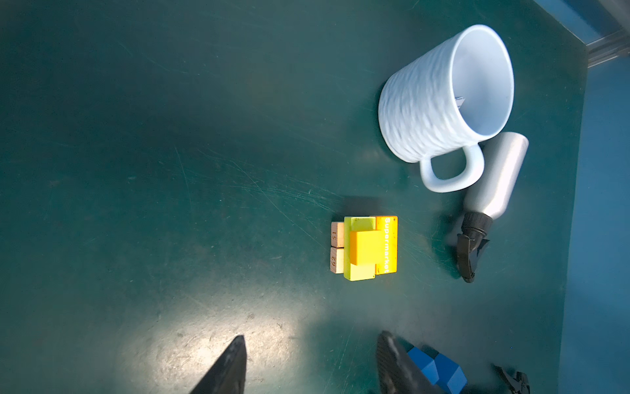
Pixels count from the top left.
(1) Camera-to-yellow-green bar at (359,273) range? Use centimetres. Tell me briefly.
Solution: Somewhere near 22.3 cm.
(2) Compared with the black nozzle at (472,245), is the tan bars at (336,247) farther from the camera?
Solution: no
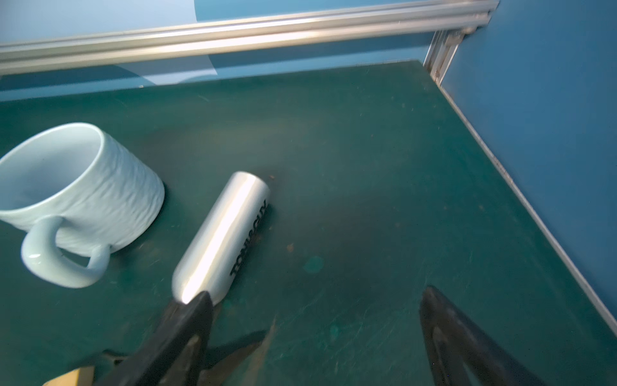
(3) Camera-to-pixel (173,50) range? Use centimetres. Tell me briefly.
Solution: Somewhere near 31.5 cm.
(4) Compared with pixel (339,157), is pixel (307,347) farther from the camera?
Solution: no
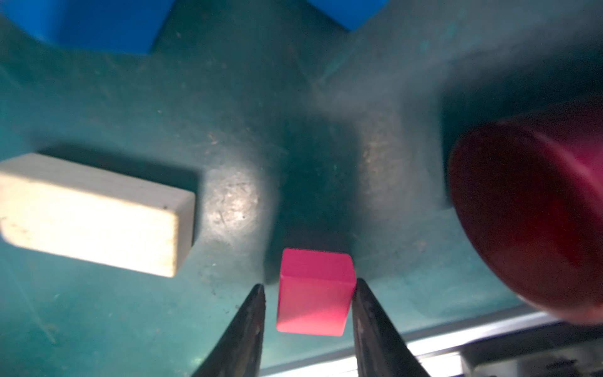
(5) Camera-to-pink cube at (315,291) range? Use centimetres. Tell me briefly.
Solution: Somewhere near 8.5 cm.
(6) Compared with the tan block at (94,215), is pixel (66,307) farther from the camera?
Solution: yes
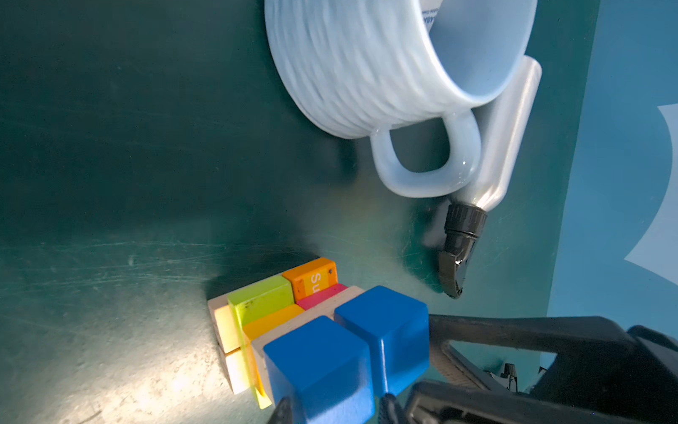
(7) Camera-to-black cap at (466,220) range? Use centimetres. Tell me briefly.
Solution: Somewhere near 23.1 cm.
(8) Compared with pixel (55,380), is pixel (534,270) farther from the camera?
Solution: yes
